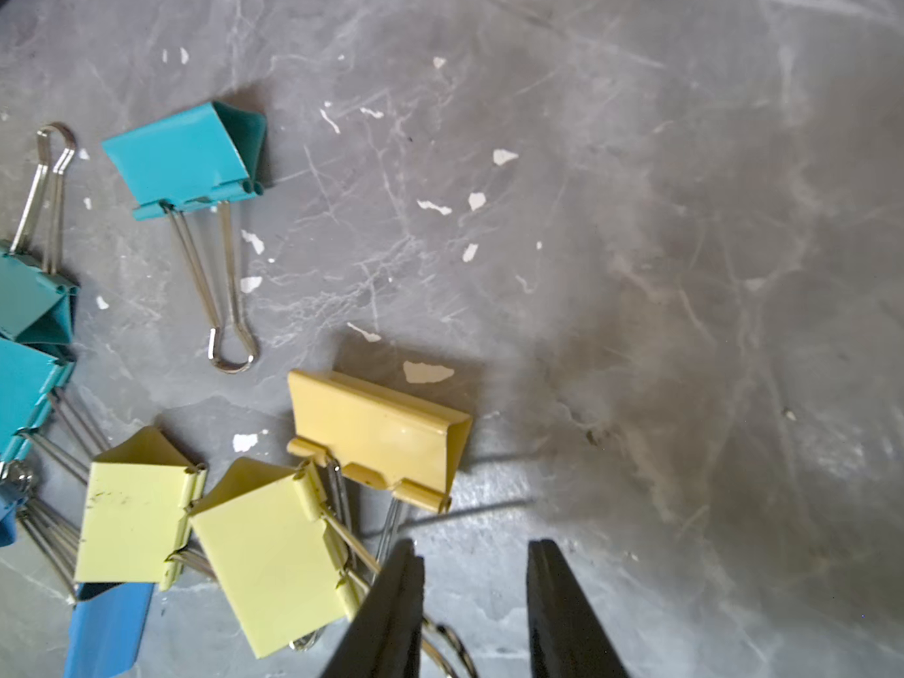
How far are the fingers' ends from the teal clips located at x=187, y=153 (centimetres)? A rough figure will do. 14 centimetres
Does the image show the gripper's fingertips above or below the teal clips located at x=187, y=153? below
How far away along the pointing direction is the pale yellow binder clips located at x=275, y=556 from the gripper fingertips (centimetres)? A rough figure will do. 2 centimetres
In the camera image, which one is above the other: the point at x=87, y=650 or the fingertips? the fingertips
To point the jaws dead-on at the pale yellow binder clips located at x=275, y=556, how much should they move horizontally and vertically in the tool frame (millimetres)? 56 millimetres left; 28 millimetres down
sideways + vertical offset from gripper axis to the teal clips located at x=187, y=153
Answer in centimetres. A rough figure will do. 9 centimetres left; 7 centimetres up
